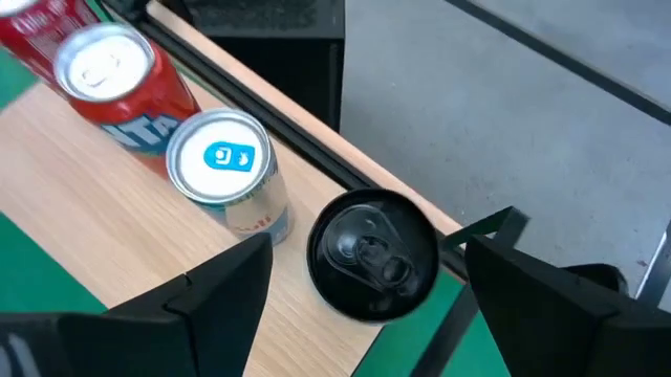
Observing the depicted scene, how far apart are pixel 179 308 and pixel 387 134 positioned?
132.4cm

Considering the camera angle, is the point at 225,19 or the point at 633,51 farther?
the point at 633,51

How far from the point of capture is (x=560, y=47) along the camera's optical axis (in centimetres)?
149.8

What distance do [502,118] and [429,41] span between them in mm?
473

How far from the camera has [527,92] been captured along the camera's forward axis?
1.425 metres

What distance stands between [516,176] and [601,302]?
1.393 metres

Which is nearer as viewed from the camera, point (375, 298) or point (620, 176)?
point (375, 298)

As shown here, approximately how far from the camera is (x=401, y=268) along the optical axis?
0.466 feet

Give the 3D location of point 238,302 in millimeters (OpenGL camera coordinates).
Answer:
(-23, -26, -79)

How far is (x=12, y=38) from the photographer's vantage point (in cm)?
21.7

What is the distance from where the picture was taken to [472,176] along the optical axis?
1295 millimetres

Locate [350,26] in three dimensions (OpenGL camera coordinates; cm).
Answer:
(5.6, 73.6, -151.6)

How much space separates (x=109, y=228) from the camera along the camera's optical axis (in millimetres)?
286

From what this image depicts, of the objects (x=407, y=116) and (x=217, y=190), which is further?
(x=407, y=116)

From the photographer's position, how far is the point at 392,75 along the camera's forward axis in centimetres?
143.6

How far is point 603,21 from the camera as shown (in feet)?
5.073

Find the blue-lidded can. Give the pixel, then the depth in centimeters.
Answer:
(223,162), 17.1 centimeters

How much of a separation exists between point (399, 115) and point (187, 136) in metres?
1.273
